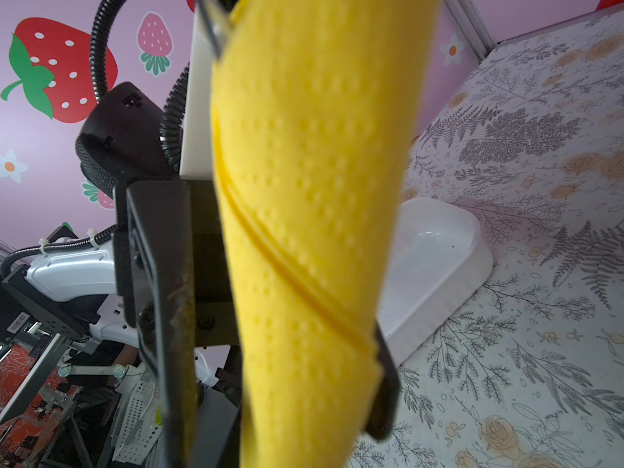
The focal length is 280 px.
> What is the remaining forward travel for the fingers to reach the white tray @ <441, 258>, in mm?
Roughly 294 millimetres ahead of the tips.
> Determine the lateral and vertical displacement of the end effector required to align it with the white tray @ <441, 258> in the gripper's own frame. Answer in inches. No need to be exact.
Move 10 inches right and 4 inches down.
